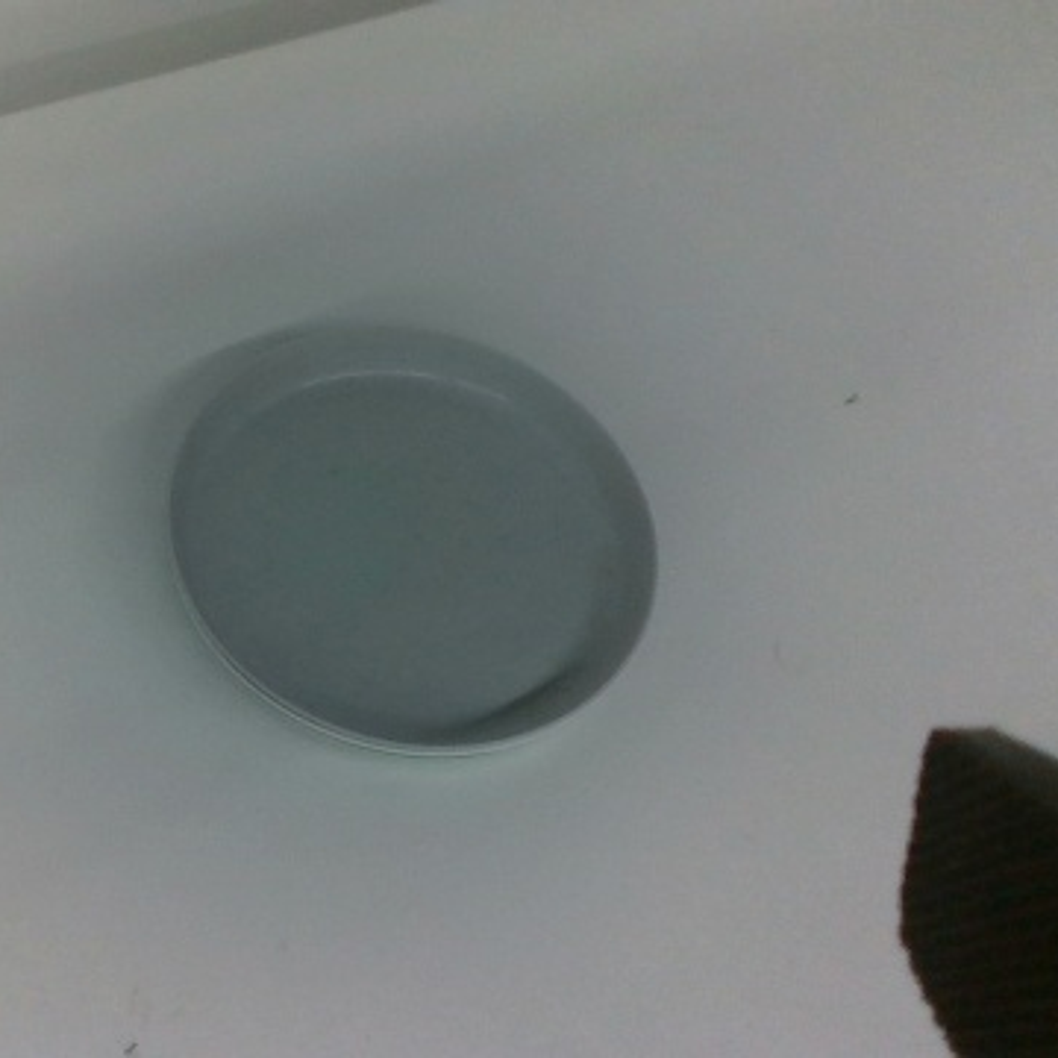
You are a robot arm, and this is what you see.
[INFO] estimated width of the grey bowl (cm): 18.9
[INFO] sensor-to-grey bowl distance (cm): 52.9
